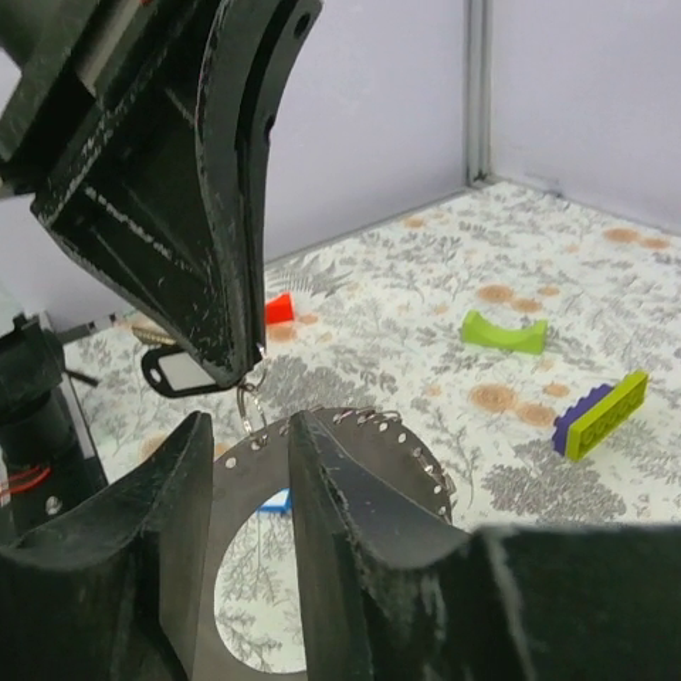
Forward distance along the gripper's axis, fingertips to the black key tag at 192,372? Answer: 5.7 cm.
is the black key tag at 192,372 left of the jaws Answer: Yes.
